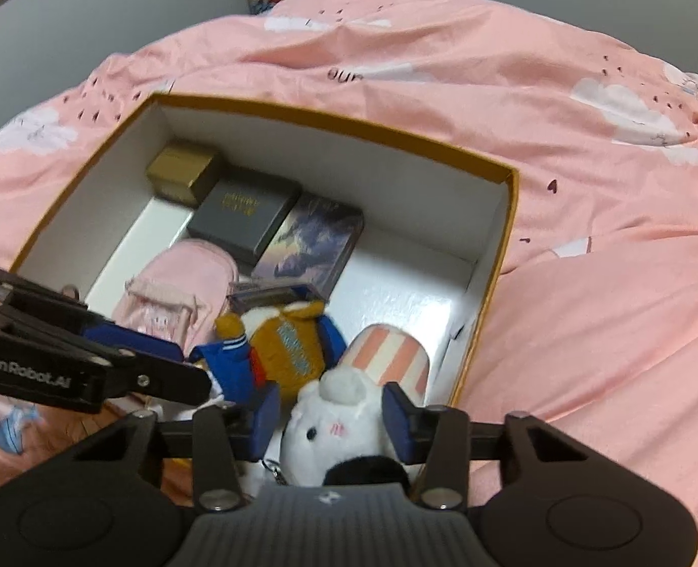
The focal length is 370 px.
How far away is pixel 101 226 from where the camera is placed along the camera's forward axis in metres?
0.267

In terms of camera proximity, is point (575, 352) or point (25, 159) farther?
point (25, 159)

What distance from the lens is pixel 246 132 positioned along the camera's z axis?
0.269 m

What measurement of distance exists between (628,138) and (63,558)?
577 millimetres

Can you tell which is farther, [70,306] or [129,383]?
[70,306]

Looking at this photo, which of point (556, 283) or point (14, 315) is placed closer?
point (14, 315)

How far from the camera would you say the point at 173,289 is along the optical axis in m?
0.233

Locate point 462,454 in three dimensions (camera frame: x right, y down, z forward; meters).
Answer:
(0.024, 0.035, 0.072)

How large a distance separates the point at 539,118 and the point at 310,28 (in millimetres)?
382

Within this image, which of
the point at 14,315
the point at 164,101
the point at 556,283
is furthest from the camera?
the point at 164,101

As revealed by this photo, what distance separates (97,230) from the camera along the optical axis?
26.3 centimetres

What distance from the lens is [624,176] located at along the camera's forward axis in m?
0.335

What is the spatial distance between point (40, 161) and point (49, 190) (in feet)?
0.244

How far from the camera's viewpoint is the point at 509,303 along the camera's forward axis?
0.237 meters

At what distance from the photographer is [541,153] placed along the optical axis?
1.107ft

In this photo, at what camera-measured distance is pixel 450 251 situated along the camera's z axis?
29.3 centimetres

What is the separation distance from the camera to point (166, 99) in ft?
0.865

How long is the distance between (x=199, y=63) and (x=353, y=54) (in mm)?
219

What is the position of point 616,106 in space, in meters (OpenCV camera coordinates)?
(0.372, -0.249, 0.385)

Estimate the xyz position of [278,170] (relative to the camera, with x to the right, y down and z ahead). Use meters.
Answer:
(-0.056, -0.093, 0.298)

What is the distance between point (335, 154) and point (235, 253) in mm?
109

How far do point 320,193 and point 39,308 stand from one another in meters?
0.224

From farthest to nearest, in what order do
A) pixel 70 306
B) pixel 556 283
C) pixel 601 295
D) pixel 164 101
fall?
pixel 164 101, pixel 556 283, pixel 601 295, pixel 70 306
